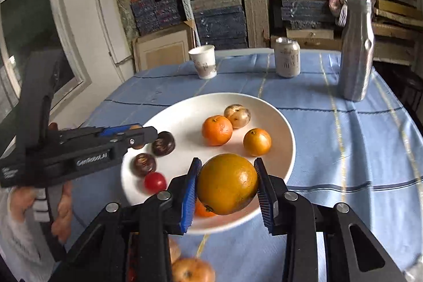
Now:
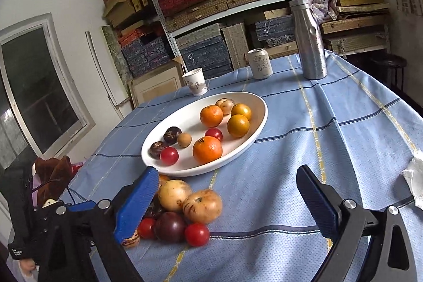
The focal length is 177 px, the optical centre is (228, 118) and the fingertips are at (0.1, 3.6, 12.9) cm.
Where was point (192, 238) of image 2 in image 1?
out of view
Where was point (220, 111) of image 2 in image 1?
[229, 127]
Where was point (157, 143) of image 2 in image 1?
[142, 157]
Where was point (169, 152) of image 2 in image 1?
[156, 181]
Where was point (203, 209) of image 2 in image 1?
out of view
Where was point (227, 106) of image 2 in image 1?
[240, 120]
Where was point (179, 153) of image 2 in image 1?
[167, 182]
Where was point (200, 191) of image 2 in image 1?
[191, 261]
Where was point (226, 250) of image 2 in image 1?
out of view
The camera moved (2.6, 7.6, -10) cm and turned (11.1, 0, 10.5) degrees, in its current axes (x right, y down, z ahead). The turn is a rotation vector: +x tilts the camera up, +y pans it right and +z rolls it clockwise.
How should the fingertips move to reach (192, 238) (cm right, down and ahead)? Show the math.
Match in image 1: out of view, so can't triangulate
Estimated depth ≈ 14.9 cm
Right of the camera ≈ -3.7 cm
Down from the camera ≈ 12.5 cm
From the fingertips = (right, down, depth) − fingertips = (-3.7, 12.5, 14.9) − (0.1, 3.6, 12.9) = (-3.8, 8.9, 2.0) cm
Between the fingers? no
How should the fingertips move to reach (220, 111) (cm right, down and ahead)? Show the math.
Match in image 1: (229, 127)
Lens distortion: small
Corrected for the turn = (229, 127) rotated by (-11.1, 0, -10.5) degrees = (234, 162)
Parallax in y = 162 − 111 = 51 px
Pixels from centre = 162 − 118 = 44 px
Depth = (focal length × move down − pixels from centre × move ahead) ÷ parallax = (177 × 7.6 − 44 × (-10)) ÷ 51 = (1345.2 − (-440)) ÷ 51 = 1785.2 ÷ 51 = 35.0 cm
Right of the camera = (x − centre x) × depth ÷ focal length = (220 − 228) × 35.0 ÷ 177 = -1.6 cm
Down from the camera = (y − centre y) × depth ÷ focal length = (111 − 118) × 35.0 ÷ 177 = -1.4 cm
From the fingertips = (right, down, depth) − fingertips = (-1.6, -1.4, 35.0) − (0.1, 3.6, 12.9) = (-1.7, -5.0, 22.1) cm
Between the fingers? no
